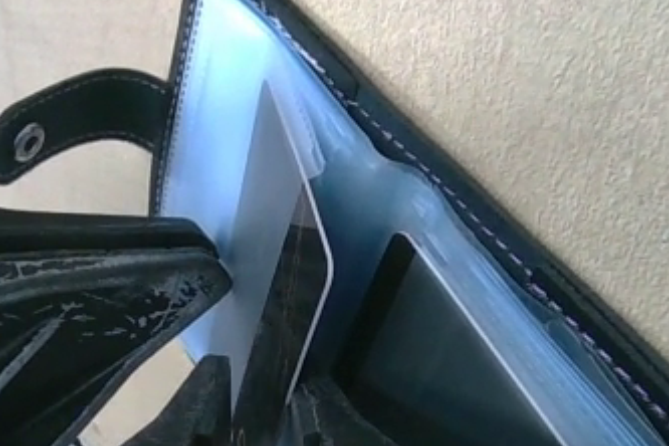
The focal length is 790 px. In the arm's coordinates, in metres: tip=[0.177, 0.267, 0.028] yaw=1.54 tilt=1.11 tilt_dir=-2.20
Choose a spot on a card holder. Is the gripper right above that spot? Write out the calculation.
Card holder: at (111, 105)
Going straight down, the gripper lands at: (336, 350)
Offset right in the image ≈ -0.064 m
Offset up in the image ≈ 0.042 m
Image right, in the arm's axes = (cos(yaw), sin(yaw)) = (cos(1.54), sin(1.54)) = (0.031, 1.000)
Image up, in the arm's axes = (-sin(yaw), cos(yaw)) = (-1.000, 0.031)
Move = offset right × image right + offset up × image up = -0.064 × (0.031, 1.000) + 0.042 × (-1.000, 0.031) = (-0.044, -0.063) m
Target = tip + move = (0.177, 0.267) + (-0.044, -0.063) = (0.133, 0.204) m
Length of the move = √((-0.044)² + (-0.063)²) = 0.077 m
Lined up (within 0.02 m)? 0.077 ≥ 0.02, so no
